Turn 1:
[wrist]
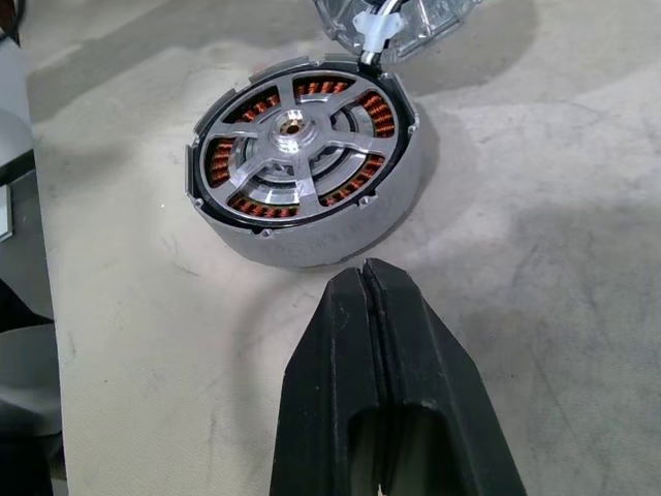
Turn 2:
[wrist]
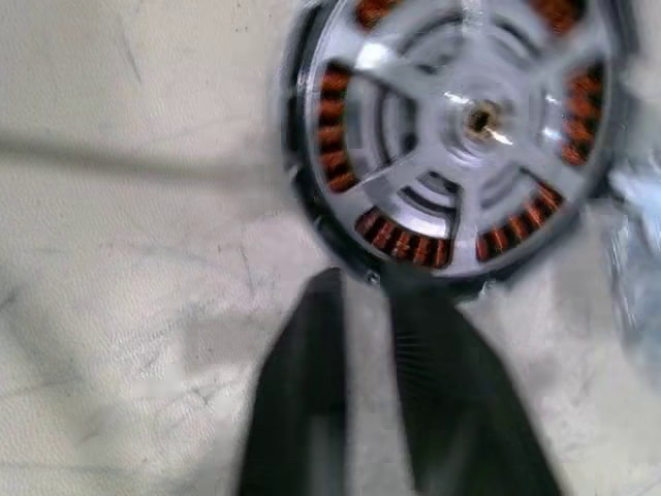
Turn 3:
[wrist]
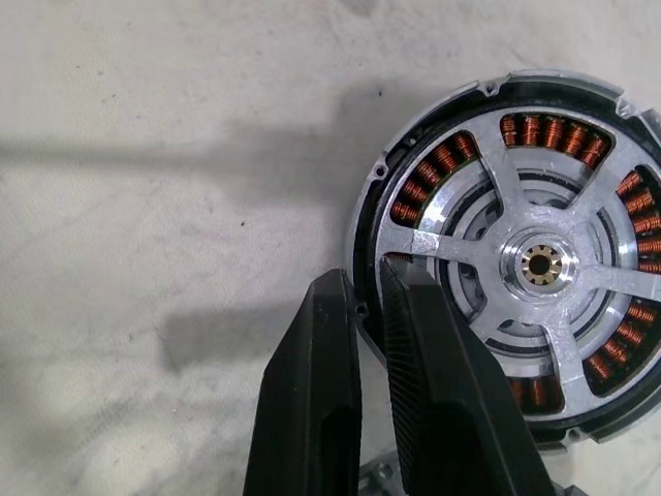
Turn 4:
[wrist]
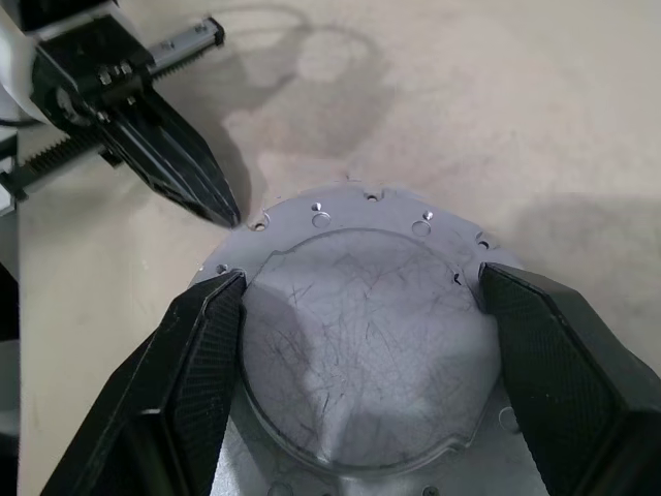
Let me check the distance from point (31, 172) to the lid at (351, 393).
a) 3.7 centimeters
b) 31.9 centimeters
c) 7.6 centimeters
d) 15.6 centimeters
d
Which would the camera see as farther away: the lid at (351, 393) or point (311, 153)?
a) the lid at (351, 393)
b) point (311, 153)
b
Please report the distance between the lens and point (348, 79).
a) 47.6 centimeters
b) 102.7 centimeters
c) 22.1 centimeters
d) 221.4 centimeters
c
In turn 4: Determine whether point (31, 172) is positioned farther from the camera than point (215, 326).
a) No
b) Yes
b
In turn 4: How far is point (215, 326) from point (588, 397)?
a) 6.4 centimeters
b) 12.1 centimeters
a
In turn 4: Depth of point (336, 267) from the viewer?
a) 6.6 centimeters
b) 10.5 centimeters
b
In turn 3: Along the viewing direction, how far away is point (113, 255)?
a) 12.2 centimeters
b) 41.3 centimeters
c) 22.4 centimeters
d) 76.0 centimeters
a
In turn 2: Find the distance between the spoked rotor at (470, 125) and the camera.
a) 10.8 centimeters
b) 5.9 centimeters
a
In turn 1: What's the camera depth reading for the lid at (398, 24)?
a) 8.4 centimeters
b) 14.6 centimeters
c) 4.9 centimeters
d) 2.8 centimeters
b
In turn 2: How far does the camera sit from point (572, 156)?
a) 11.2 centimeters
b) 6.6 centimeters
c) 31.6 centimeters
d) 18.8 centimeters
a
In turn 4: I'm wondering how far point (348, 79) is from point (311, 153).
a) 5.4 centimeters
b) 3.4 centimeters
a
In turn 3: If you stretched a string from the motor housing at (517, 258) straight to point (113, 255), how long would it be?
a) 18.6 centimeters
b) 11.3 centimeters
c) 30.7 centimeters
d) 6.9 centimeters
b
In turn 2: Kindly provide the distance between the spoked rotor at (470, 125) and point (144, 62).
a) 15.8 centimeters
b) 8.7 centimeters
b
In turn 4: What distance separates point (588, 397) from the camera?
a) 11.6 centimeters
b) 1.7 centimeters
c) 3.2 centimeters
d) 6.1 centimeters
d
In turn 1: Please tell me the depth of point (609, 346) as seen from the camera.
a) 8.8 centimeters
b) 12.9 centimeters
b
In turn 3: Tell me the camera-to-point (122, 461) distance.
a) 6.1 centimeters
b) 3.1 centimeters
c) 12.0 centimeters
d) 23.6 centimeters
c
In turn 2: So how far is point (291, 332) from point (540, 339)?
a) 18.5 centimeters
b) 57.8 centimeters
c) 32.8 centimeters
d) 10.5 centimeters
d
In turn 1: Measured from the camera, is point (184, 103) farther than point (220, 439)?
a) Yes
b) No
a
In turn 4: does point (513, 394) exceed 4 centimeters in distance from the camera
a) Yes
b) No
a
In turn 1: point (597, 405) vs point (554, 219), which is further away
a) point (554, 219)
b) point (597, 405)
a
